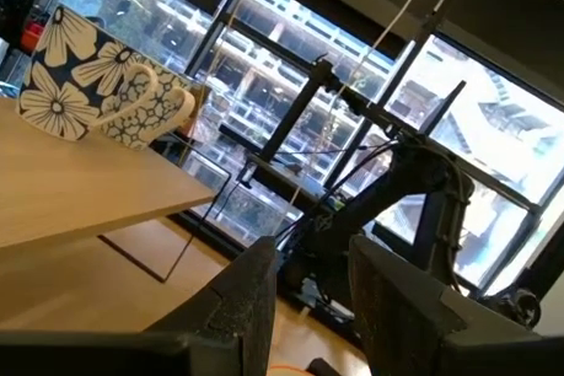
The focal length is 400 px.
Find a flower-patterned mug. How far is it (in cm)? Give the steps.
Location: (82, 62)
Edge pixels: (58, 136), (112, 37)
Span in the image = sqrt((112 - 58)**2 + (136 - 37)**2) = 113 px
Real span ~ 10.6 cm
Distance = focal length * real span / span in the image = 400 * 10.6 / 113 = 37.5 cm
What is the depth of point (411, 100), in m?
3.292
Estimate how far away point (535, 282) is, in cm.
72.1
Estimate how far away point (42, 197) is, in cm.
25.1
